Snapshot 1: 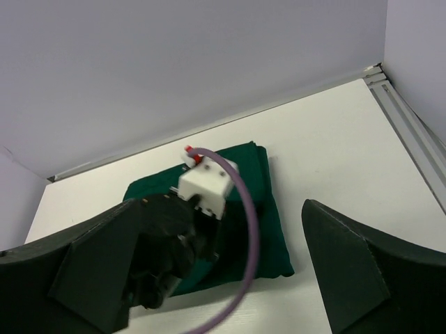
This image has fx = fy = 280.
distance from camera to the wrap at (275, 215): 20.6 in
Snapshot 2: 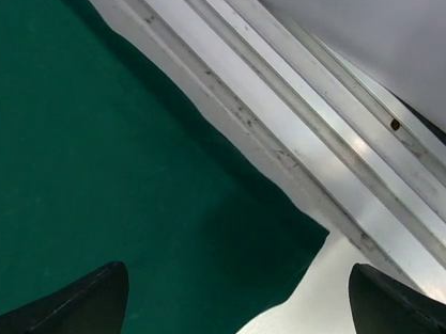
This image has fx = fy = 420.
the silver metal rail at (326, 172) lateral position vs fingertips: right by 2.3 in
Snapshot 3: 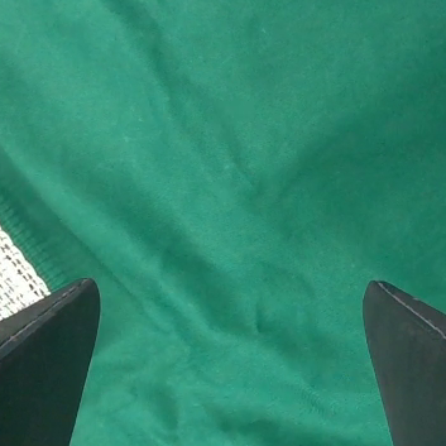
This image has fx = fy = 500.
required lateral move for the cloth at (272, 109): right
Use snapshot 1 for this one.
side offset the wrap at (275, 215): right by 4.2 in
